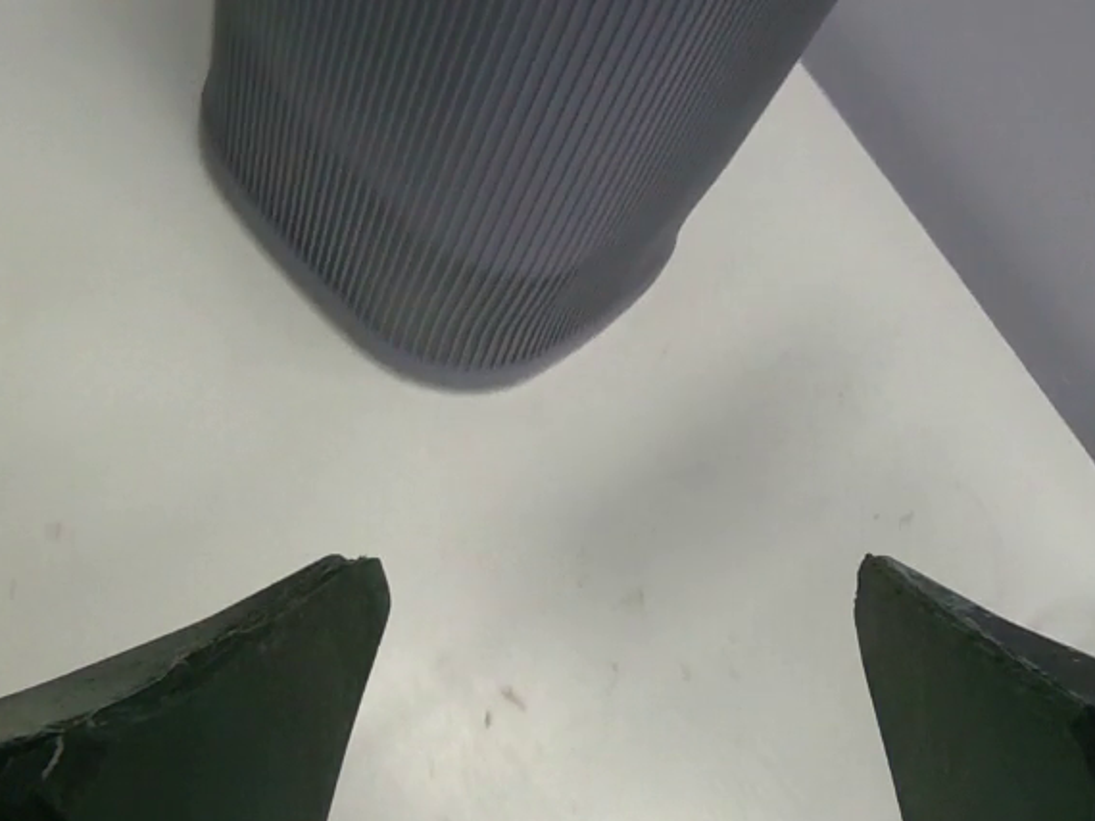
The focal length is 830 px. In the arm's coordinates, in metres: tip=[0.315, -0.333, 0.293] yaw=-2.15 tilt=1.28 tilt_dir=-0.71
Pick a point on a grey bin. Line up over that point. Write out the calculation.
Grey bin: at (469, 149)
Spot straight below the gripper: (370, 742)
Gap right in the picture ≈ -0.013 m (measured parallel to the ground, though from here the point appears right of the landing spot)
Gap up in the picture ≈ 0.201 m
Picture right, in the arm's axes = (cos(yaw), sin(yaw)) = (cos(-2.15), sin(-2.15)) = (-0.547, -0.837)
Picture up, in the arm's axes = (-sin(yaw), cos(yaw)) = (0.837, -0.547)
Move = gap right × picture right + gap up × picture up = -0.013 × (-0.547, -0.837) + 0.201 × (0.837, -0.547) = (0.175, -0.099) m
Target = tip + move = (0.315, -0.333) + (0.175, -0.099) = (0.490, -0.432) m
Distance to move = √(0.175² + (-0.099)²) = 0.201 m
Lined up already (within 0.02 m)? 0.201 ≥ 0.02, so no
